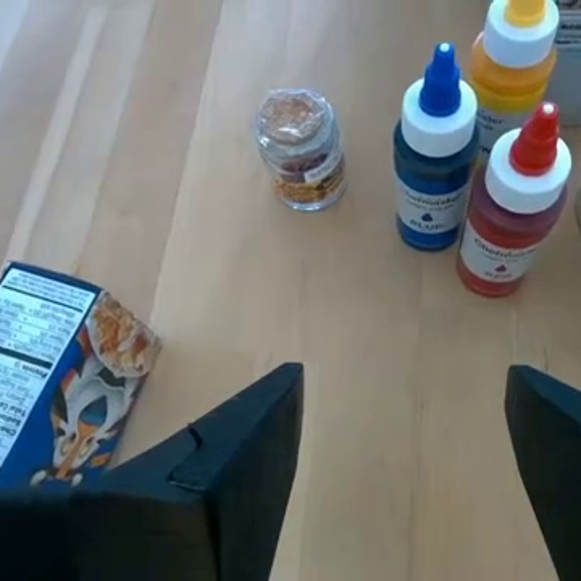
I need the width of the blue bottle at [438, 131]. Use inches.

About 1.2 in.

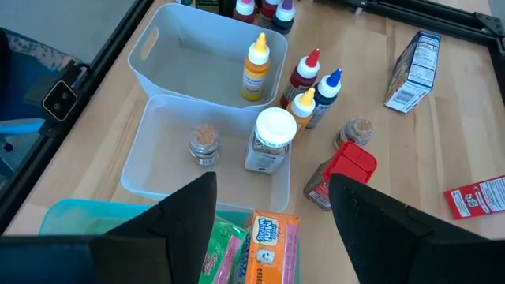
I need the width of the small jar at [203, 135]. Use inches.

About 1.4 in.

